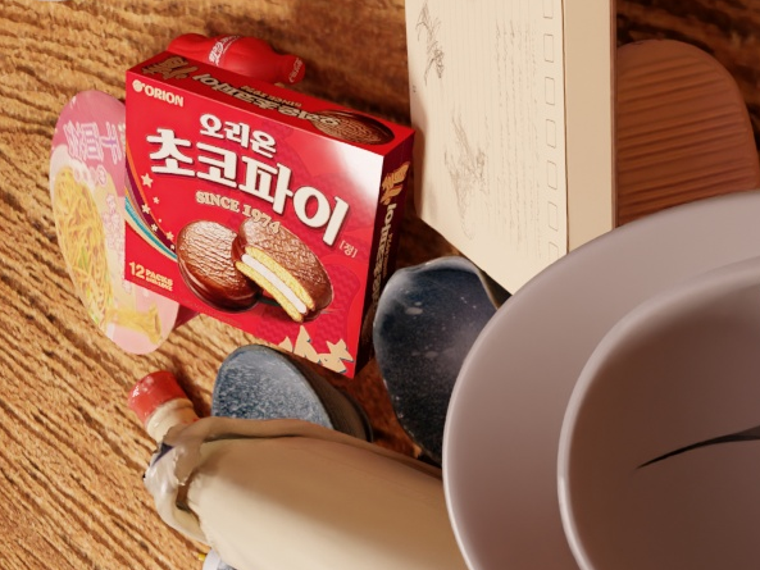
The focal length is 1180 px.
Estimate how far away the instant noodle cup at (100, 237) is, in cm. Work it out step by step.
Endpoints: (68, 101), (150, 353)
Real size ~ 17.9 cm
Size in pixels = sqrt((150 - 68)**2 + (353 - 101)**2) = 265 px
Distance from the camera = focal length * real size / size in pixels = 1180 * 17.9 / 265 = 79.7 cm
